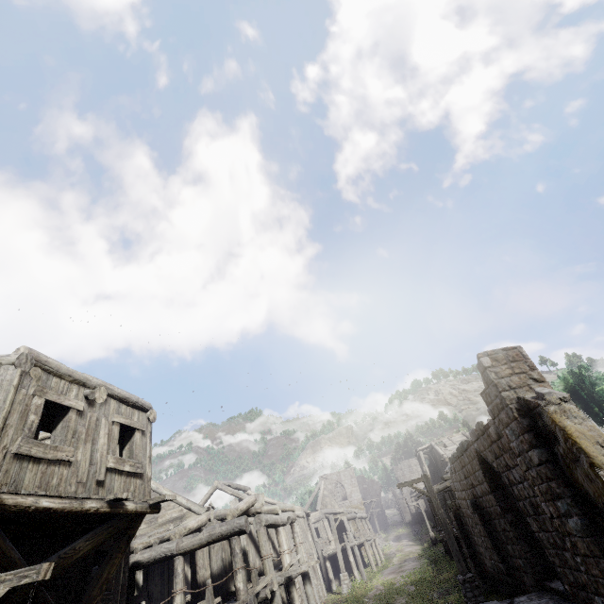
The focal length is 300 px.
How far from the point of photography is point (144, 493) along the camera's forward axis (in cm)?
877

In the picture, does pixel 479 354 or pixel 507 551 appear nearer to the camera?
pixel 479 354

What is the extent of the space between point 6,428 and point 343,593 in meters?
25.7

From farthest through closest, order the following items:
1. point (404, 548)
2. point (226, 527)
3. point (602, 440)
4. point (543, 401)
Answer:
point (404, 548)
point (226, 527)
point (543, 401)
point (602, 440)

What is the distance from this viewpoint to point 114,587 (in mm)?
9414

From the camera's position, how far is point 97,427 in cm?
806

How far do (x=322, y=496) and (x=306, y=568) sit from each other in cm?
2209

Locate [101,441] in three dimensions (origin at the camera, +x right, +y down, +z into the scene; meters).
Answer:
(-5.28, 3.67, 7.96)

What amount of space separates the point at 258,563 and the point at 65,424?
14.1 m

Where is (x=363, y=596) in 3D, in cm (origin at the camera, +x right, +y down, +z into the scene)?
(378, 1804, 1847)

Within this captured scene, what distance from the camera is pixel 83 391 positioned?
8055 millimetres

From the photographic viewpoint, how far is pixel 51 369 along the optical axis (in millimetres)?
7320

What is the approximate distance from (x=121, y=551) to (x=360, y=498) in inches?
1914

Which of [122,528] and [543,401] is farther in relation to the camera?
[122,528]

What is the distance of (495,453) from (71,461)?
500 inches

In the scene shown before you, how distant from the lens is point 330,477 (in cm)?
5019

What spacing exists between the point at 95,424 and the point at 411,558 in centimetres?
3735

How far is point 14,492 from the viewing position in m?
5.66

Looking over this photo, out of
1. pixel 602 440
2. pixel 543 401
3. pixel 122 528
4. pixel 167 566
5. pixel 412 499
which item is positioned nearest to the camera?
pixel 602 440

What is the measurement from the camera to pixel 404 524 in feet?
205

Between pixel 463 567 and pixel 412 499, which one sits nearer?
pixel 463 567

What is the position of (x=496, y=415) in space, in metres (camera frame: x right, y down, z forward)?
(5.80, 3.38, 8.98)

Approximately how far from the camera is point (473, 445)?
12.3 metres
